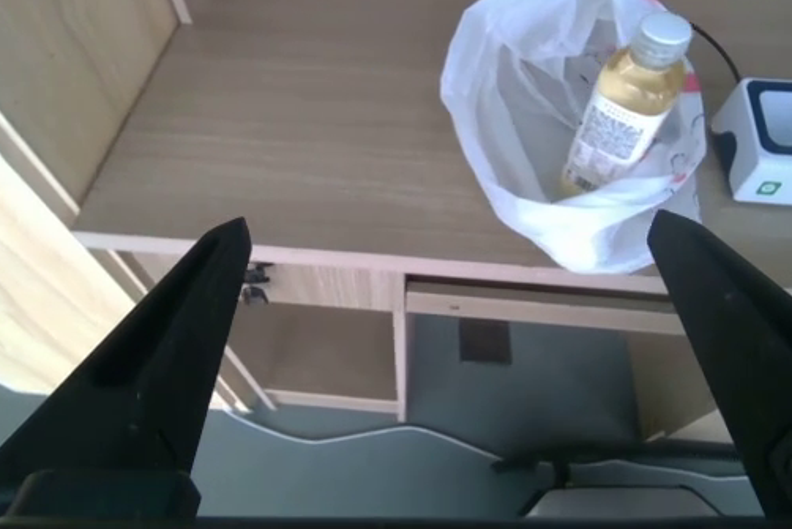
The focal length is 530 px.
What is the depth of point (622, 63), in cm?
40.5
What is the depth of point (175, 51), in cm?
63.3
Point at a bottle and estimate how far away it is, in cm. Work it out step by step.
Position in the image: (642, 76)
Edge pixels: (595, 90), (658, 127)
Apparent span = √((658 - 595)² + (127 - 90)²) = 73 px
True span ≈ 5.7 cm
Distance from the camera = focal length × true span / apparent span = 530 × 5.7 / 73 = 41.4 cm
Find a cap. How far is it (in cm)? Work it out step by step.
Position in the image: (660, 45)
Edge pixels: (650, 67), (672, 15)
Apparent span = √((672 - 650)² + (67 - 15)²) = 56 px
True span ≈ 4.0 cm
Distance from the camera = focal length × true span / apparent span = 530 × 4.0 / 56 = 37.9 cm
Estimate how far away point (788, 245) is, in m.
0.49
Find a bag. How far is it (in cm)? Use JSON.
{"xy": [541, 32], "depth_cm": 59.2}
